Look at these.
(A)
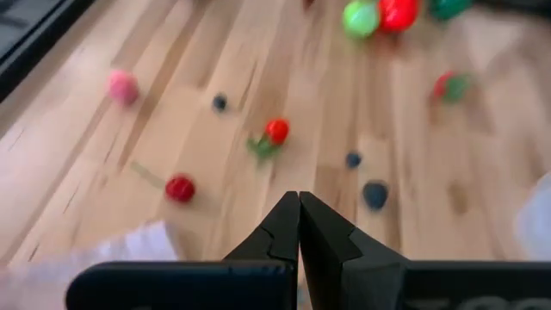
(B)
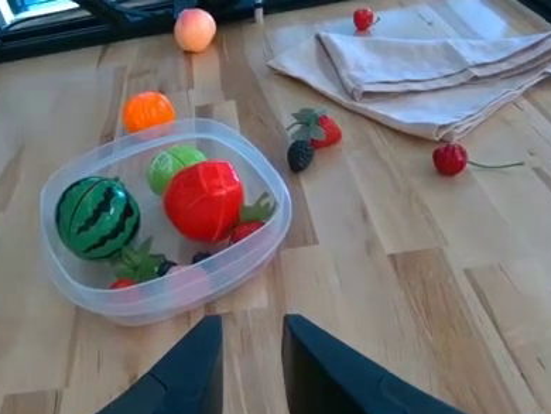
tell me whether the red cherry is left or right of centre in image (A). Left
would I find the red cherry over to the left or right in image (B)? Right
